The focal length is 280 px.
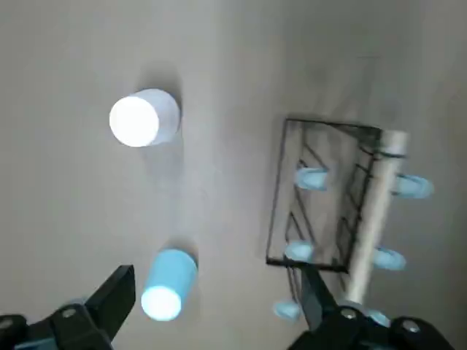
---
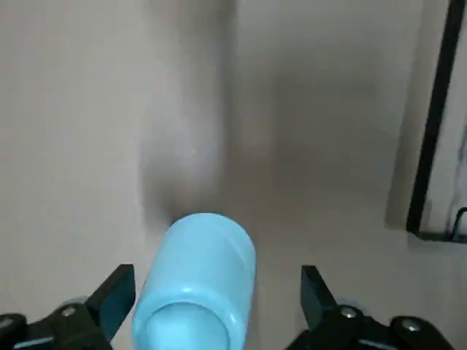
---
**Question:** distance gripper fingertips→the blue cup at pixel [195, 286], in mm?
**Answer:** 31

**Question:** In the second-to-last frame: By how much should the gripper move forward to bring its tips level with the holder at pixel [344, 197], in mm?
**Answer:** 277

